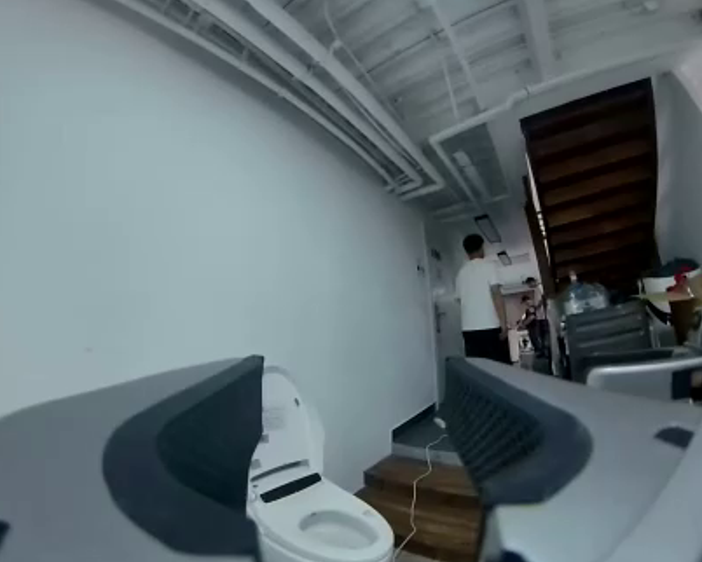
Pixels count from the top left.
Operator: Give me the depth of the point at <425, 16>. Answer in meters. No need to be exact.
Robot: About 1.06 meters
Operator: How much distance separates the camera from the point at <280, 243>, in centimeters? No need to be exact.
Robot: About 137 centimeters
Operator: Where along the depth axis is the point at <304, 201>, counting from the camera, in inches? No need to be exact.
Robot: About 61 inches
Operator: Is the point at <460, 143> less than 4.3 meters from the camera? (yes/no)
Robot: Yes
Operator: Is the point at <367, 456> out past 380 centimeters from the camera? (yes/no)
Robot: No
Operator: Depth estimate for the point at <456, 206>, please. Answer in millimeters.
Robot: About 3128 millimeters
